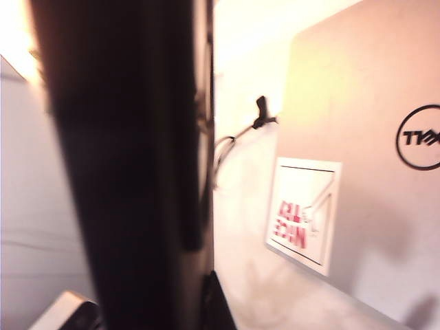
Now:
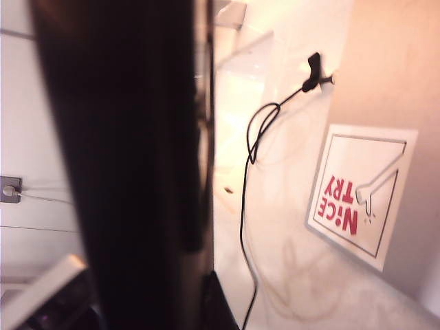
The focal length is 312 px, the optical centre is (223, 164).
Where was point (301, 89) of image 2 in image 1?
[252, 126]
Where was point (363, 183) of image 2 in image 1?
[307, 205]
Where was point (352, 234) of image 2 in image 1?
[302, 248]
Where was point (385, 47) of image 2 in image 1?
[314, 98]
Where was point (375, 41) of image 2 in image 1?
[307, 92]
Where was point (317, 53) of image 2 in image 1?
[263, 97]
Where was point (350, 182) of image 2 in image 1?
[297, 205]
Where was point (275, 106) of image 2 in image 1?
[231, 139]
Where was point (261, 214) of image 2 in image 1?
[224, 238]
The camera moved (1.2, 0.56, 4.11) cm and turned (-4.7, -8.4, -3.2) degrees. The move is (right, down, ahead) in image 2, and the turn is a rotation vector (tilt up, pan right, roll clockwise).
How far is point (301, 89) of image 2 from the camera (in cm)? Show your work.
In image 1: (252, 126)
Lens distortion: small
With the camera's turn undone = (252, 126) rotated by (4.7, 8.4, 3.2) degrees = (303, 101)
Disparity in y = 101 - 89 = 12 px
Pixels from centre = 101 - 164 = -63 px
Depth = (focal length * move down - pixels from centre * move ahead) / disparity = (312 * 0.56 - (-63) * 4.11) / 12 = (174.72 - (-258.93)) / 12 = 433.65 / 12 = 36.1 cm
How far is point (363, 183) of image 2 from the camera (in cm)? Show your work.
In image 1: (307, 205)
Lens distortion: small
With the camera's turn undone = (307, 205) rotated by (4.7, 8.4, 3.2) degrees = (356, 187)
Disparity in x = 356 - 363 = -7 px, too small to triangulate
Estimated depth ~ 22.2 cm
